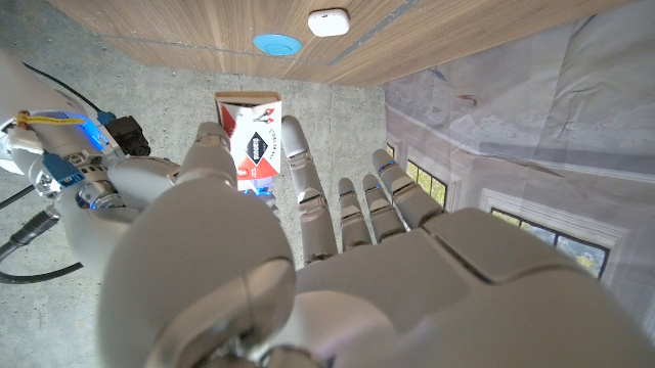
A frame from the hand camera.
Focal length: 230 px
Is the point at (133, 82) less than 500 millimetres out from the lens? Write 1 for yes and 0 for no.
0
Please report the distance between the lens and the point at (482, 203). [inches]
Approx. 19.0 inches.
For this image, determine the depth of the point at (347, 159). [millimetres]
Approx. 909 millimetres.
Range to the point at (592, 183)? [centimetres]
Approx. 32.6 centimetres.
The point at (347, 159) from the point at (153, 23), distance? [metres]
Approx. 0.669 metres.
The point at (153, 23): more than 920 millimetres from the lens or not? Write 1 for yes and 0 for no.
0
